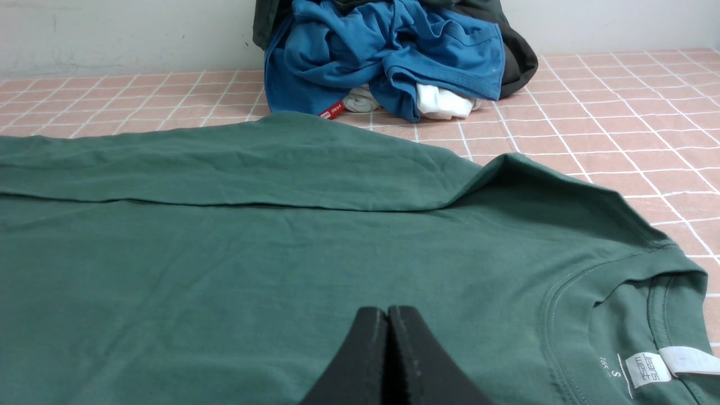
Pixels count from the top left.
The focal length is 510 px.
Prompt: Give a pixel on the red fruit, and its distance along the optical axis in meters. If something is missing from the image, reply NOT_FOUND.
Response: NOT_FOUND

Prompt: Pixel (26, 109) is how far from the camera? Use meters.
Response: Estimated at 0.652 m.

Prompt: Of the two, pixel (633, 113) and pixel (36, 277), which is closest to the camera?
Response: Pixel (36, 277), by the look of it.

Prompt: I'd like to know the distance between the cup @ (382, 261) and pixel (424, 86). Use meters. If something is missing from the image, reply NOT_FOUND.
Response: NOT_FOUND

